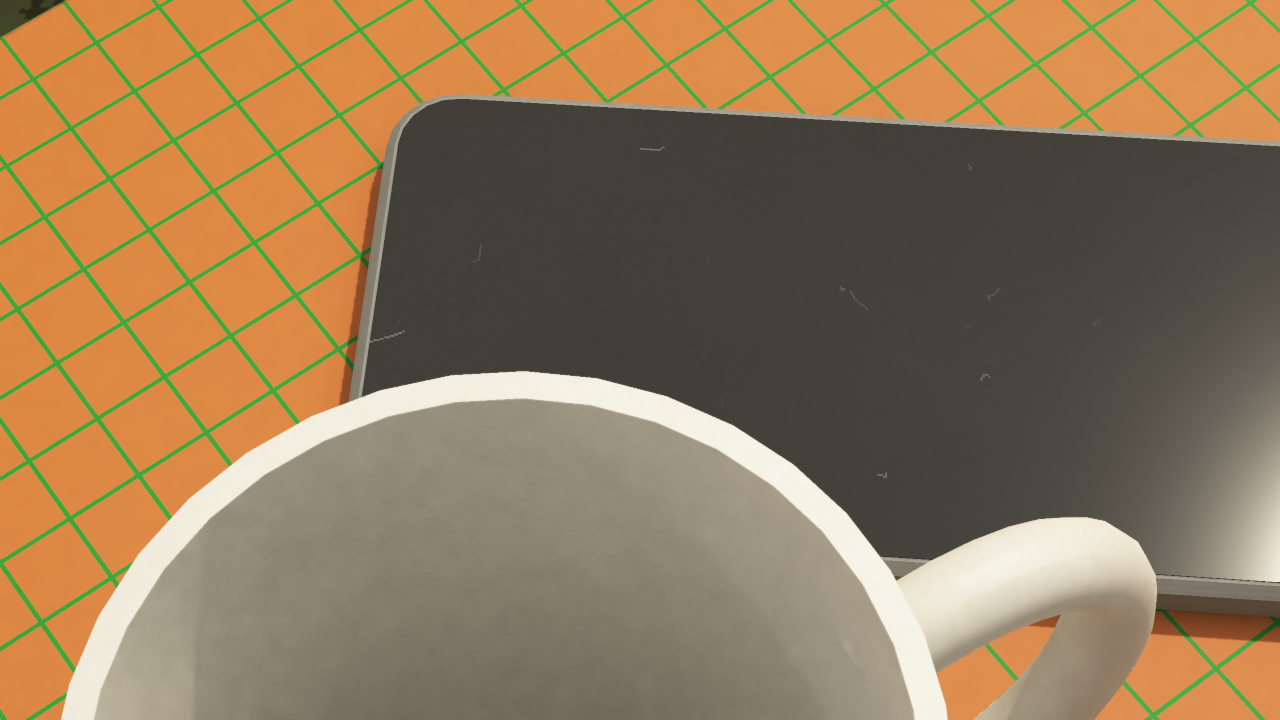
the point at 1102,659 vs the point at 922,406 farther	The point at 922,406.
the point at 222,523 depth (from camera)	265 mm.
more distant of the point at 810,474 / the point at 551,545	The point at 810,474.
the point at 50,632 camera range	369 mm.
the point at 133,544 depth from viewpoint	375 mm.
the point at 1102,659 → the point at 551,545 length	63 mm.
